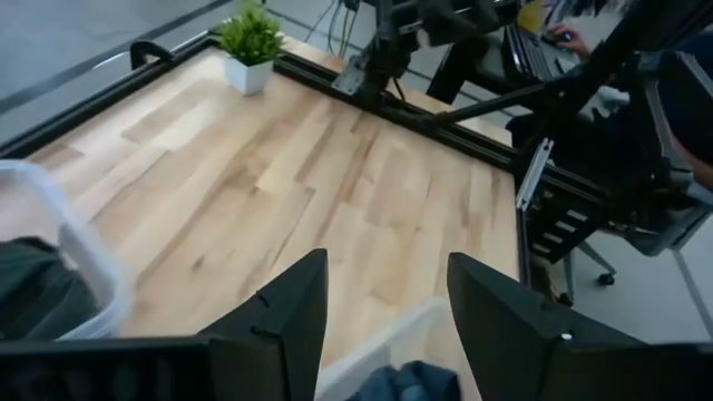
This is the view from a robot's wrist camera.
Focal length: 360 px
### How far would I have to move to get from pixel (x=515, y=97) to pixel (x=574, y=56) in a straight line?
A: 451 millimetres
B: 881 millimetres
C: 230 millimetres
B

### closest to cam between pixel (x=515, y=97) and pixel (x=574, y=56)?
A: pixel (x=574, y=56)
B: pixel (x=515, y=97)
B

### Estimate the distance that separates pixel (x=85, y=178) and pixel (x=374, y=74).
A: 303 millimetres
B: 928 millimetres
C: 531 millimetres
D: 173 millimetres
C

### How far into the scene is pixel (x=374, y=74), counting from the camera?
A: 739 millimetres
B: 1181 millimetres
A

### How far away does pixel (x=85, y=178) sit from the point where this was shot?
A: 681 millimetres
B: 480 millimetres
B

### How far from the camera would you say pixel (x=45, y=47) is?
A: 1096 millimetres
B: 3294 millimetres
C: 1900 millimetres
C

